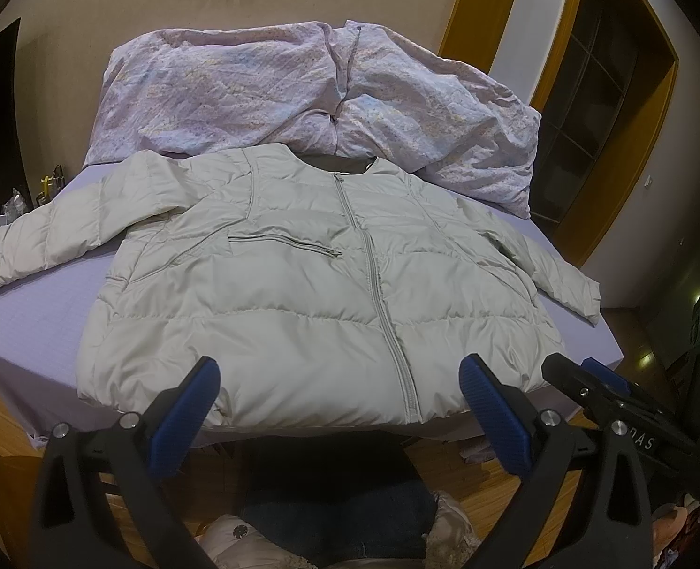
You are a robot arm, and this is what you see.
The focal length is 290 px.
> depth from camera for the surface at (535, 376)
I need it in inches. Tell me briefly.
The surface at (535, 376) sits 10.5 inches from the camera.
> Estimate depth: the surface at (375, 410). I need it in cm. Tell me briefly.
The surface at (375, 410) lies at roughly 20.6 centimetres from the camera.
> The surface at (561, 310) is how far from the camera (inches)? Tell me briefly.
The distance from the camera to the surface at (561, 310) is 17.7 inches.
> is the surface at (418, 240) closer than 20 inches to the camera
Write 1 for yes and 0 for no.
1
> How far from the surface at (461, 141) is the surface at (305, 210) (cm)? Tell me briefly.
From the surface at (305, 210) to the surface at (461, 141) it is 46.7 centimetres.
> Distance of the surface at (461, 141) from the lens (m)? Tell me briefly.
The distance from the camera to the surface at (461, 141) is 0.594 metres.
